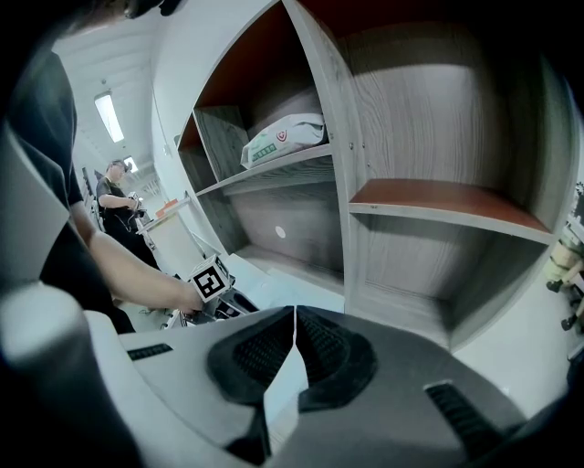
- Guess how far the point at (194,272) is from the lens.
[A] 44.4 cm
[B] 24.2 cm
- [B]
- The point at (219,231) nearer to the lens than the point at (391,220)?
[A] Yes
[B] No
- [B]
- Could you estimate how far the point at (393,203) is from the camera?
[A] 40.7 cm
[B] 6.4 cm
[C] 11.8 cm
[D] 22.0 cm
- [C]
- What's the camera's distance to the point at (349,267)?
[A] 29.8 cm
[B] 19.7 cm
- [B]
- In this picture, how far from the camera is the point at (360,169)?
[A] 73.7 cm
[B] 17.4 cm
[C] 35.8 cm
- [B]
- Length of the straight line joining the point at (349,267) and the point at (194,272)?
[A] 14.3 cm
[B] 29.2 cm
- [B]
